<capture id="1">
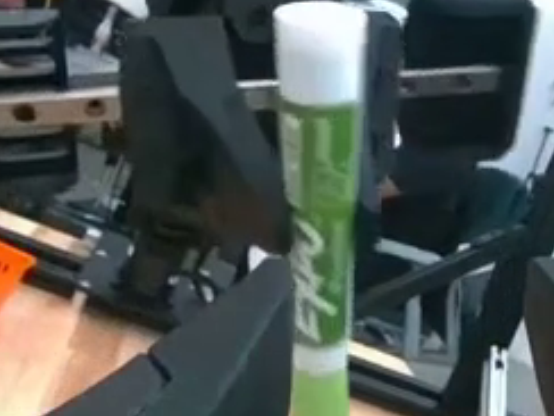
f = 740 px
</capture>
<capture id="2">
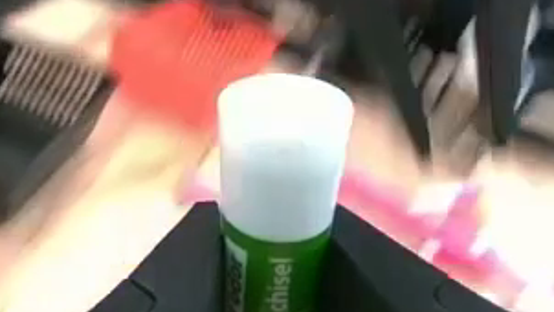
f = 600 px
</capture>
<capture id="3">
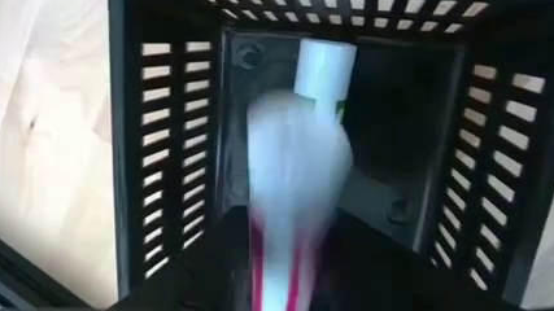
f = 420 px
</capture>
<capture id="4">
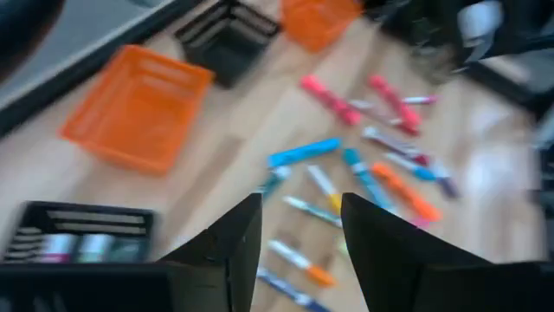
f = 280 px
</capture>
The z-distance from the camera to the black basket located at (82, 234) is 0.277 m.
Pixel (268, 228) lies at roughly 0.349 m from the camera.
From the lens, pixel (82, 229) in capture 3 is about 0.199 m away.
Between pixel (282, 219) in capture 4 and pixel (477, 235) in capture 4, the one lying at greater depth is pixel (477, 235) in capture 4.
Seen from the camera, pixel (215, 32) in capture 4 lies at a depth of 0.481 m.
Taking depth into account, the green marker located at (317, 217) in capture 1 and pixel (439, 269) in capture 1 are 0.624 m apart.
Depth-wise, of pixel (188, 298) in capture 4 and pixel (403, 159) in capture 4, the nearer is pixel (188, 298) in capture 4.
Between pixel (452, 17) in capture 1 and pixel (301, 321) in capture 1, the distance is 0.119 m.
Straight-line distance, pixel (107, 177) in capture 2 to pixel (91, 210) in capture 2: 0.040 m.
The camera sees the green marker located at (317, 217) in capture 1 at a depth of 0.160 m.
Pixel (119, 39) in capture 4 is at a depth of 0.406 m.
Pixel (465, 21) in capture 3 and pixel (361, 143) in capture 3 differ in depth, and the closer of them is pixel (465, 21) in capture 3.
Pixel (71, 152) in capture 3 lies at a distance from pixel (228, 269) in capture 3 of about 0.147 m.
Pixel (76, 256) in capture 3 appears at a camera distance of 0.205 m.
